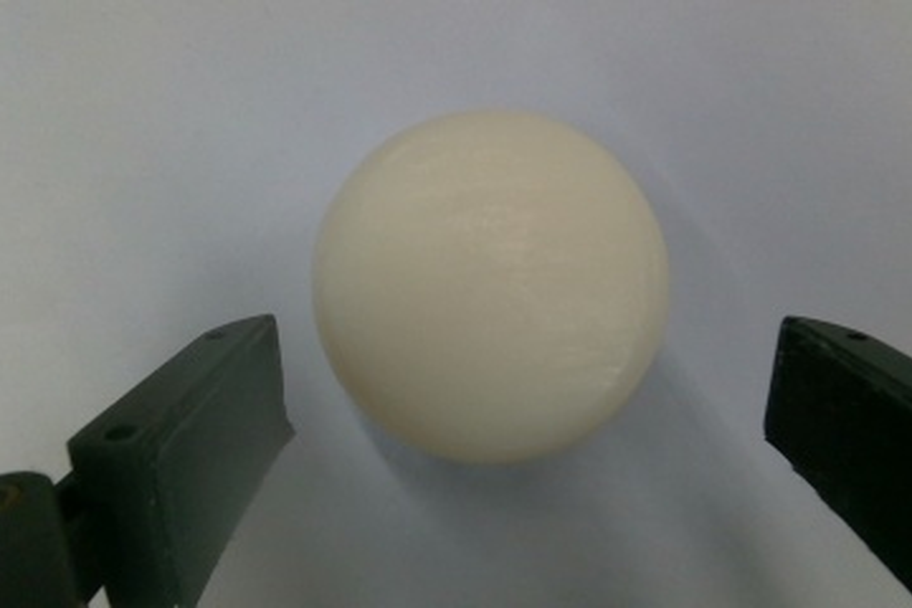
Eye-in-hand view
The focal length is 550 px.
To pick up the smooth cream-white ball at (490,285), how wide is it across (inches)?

Roughly 2.5 inches.

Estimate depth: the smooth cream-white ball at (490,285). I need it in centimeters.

Roughly 9.4 centimeters.

